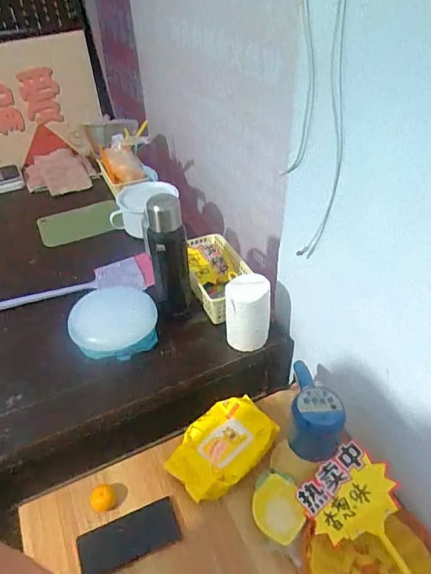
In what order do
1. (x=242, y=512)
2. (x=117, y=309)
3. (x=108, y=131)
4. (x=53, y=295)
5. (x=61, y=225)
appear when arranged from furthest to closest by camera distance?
1. (x=108, y=131)
2. (x=61, y=225)
3. (x=53, y=295)
4. (x=117, y=309)
5. (x=242, y=512)

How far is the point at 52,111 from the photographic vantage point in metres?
1.688

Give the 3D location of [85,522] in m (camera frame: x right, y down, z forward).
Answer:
(-0.225, 0.406, 0.751)

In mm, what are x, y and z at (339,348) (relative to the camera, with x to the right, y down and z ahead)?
(240, 118, 841)

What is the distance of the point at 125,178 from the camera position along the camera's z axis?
1.407m

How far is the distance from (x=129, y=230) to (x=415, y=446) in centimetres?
92.3

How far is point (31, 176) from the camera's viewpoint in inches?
67.75

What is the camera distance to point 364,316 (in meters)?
0.789

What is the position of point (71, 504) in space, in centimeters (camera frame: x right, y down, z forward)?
(-25.1, 38.1, 76.1)

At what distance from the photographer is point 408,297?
2.449ft

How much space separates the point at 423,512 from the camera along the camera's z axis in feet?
2.332

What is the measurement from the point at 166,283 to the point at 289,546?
1.938ft

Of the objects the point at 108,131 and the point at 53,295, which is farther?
the point at 108,131

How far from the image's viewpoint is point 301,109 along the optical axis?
0.689 meters

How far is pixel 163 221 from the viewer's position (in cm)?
84.1

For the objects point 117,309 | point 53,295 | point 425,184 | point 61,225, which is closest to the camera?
point 425,184

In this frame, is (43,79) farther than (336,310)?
Yes

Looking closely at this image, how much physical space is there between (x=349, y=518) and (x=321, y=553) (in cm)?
6.7

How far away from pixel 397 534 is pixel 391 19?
78.4cm

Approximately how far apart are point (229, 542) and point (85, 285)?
0.668 m

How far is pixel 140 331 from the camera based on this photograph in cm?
88.1

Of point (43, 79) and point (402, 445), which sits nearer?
point (402, 445)

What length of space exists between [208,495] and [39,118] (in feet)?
5.179
